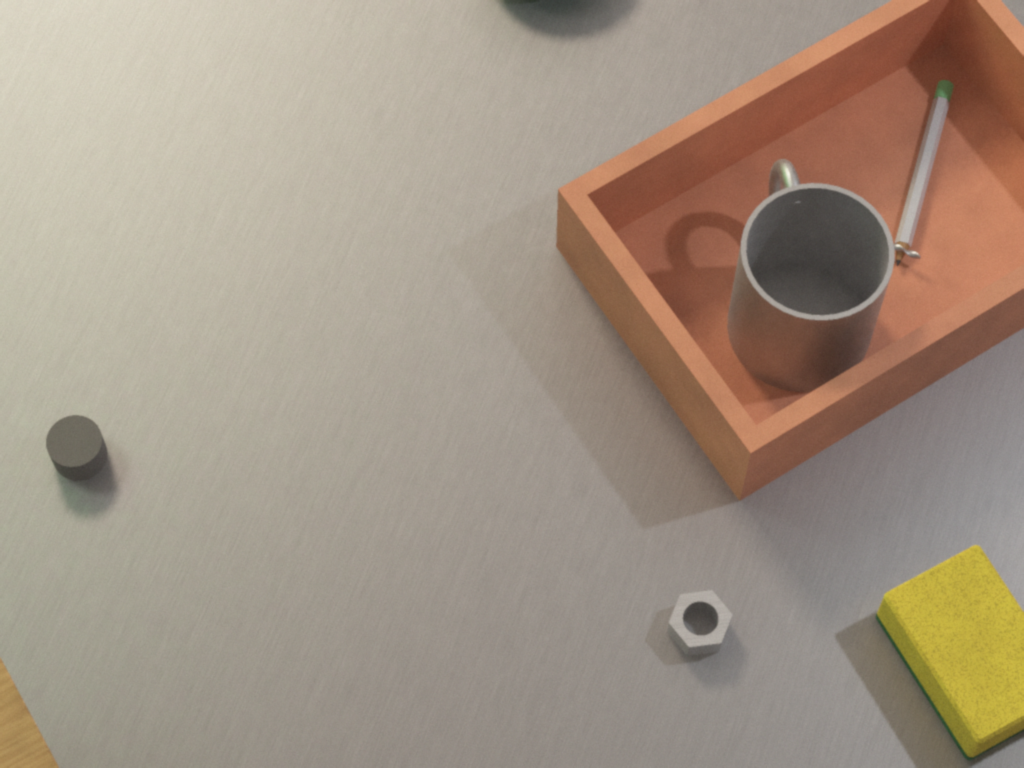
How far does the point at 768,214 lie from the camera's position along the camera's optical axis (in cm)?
142.5

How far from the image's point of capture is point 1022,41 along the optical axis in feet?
4.88

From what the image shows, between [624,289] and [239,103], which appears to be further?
[239,103]

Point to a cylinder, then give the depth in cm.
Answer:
[76,447], 143.8 cm

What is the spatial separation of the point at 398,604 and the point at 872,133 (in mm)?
428

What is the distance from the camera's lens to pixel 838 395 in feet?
4.57

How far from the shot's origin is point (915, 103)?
5.094 ft

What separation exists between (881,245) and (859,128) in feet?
0.50

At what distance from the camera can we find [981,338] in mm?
1457

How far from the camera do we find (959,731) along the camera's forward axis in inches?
53.86

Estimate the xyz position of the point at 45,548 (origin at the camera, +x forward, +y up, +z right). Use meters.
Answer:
(1.436, -0.097, -0.274)

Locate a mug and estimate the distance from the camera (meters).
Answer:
[810,274], 1.499 meters

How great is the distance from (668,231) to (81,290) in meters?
0.36

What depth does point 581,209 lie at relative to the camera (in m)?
1.44

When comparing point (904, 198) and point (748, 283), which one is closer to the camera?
point (748, 283)

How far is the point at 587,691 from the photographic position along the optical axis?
55.11 inches

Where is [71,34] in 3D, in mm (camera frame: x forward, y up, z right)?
(1578, 225, -284)

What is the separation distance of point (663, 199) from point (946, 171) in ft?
0.59
